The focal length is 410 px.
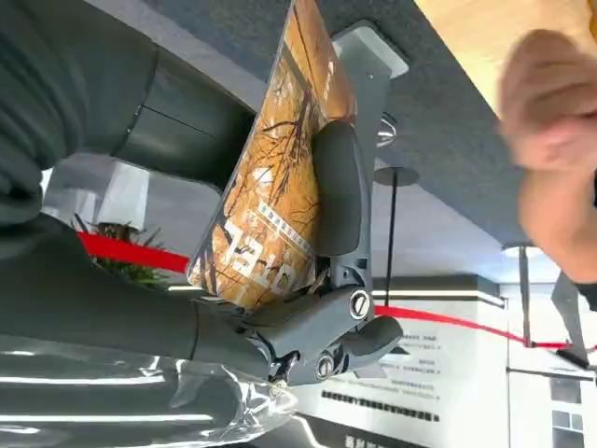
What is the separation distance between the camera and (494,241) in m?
3.656

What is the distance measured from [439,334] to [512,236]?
231.1 cm

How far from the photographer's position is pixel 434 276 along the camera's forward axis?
5561 mm

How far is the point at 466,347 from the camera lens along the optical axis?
5.016m

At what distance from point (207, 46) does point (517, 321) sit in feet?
17.736

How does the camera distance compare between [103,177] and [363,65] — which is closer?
[363,65]

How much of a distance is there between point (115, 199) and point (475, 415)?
182.70 inches

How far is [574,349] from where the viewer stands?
2890 millimetres

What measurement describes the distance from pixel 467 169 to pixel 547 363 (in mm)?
4242

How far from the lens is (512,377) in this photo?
17.274ft

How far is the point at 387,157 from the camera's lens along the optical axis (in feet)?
7.477

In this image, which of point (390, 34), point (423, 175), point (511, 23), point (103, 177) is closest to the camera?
point (511, 23)

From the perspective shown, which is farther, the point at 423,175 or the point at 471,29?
the point at 423,175

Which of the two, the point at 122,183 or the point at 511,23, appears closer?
the point at 511,23

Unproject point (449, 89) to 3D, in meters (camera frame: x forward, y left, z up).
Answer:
(1.597, -0.610, 0.545)

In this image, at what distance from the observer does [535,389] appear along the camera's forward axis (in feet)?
16.500

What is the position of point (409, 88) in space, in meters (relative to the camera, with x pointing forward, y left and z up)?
(1.635, -0.456, 0.558)

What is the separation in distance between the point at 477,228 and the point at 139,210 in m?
2.625

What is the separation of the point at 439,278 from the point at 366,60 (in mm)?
4665

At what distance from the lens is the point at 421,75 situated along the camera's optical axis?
1547 millimetres

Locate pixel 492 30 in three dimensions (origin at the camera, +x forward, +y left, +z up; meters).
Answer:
(0.332, -0.165, 0.164)

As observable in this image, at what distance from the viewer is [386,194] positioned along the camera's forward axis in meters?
2.847

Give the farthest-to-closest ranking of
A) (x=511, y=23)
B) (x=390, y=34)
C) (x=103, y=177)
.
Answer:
(x=103, y=177), (x=390, y=34), (x=511, y=23)
